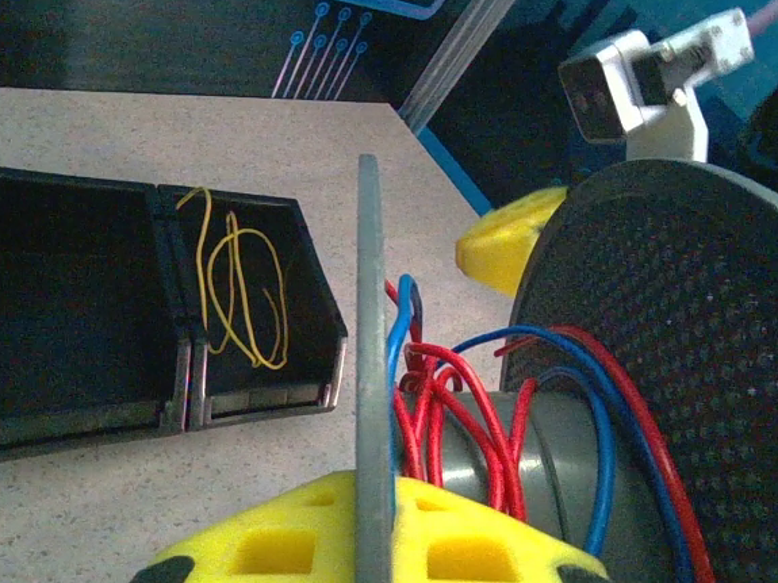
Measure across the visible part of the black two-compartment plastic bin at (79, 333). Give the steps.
Physical span ≈ 18.3 cm
Edge pixels: (150, 184), (150, 436)
Span in pixels = 436 − 184 = 252 px
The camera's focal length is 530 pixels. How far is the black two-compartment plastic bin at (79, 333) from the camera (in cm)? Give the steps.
Depth = focal length × physical span ÷ span in pixels = 530 × 18.3 ÷ 252 = 38.5 cm
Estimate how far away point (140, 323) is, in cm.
40.5
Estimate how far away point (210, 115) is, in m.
0.603
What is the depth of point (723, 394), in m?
0.096
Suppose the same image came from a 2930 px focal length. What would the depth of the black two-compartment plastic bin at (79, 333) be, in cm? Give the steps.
Depth = focal length × physical span ÷ span in pixels = 2930 × 18.3 ÷ 252 = 212.8 cm
